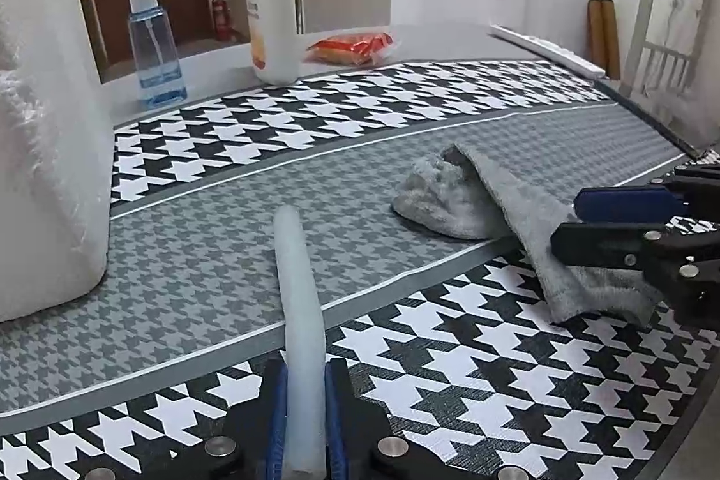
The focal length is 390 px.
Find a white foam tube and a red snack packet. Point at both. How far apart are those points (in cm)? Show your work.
White foam tube: pixel (302, 313), depth ≈ 13.9 cm
Red snack packet: pixel (349, 50), depth ≈ 33.1 cm
Difference across the image ≈ 22.7 cm
Depth difference = 33.1 - 13.9 = 19.2 cm
Total distance = √(difference across the image² + depth difference²) = √(22.7² + 19.2²) = 29.7 cm
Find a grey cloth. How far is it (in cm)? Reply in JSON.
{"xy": [462, 195], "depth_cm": 17.4}
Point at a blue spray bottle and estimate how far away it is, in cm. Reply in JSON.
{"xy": [154, 47], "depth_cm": 26.9}
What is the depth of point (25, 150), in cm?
10.7
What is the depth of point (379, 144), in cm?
23.7
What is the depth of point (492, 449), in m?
0.11
